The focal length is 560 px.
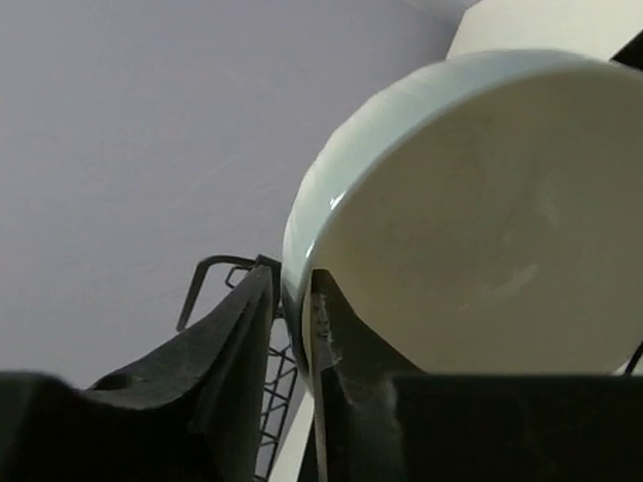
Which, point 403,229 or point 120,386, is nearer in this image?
point 120,386

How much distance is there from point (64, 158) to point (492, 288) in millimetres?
539

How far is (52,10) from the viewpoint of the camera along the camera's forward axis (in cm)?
56.9

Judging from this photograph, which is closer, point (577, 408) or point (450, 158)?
point (577, 408)

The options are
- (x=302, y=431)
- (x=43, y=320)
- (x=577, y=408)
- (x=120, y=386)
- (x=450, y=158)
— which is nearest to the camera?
(x=577, y=408)

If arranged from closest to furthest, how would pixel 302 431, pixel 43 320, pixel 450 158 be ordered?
pixel 450 158
pixel 302 431
pixel 43 320

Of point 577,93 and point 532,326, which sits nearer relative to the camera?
point 577,93

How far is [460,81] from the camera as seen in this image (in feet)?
0.408

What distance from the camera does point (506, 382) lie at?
1.36 inches

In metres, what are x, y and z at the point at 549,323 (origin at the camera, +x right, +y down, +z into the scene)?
(0.071, 0.026, 0.176)

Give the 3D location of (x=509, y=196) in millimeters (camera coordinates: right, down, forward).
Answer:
(58, -14, 173)

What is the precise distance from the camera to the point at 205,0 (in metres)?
0.588

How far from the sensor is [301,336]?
13.5cm

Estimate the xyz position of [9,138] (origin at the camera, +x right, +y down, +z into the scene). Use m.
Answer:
(-0.336, -0.110, 0.581)

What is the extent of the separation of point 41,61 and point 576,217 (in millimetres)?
584

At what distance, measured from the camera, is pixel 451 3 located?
1.887 ft

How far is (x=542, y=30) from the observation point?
1.221 ft

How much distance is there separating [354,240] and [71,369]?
22.28 inches

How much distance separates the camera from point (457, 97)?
0.121 metres

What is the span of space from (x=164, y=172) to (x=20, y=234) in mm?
170

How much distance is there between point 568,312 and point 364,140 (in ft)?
0.310

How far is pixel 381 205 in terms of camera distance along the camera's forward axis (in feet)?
0.528

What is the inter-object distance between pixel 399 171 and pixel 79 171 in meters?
0.527
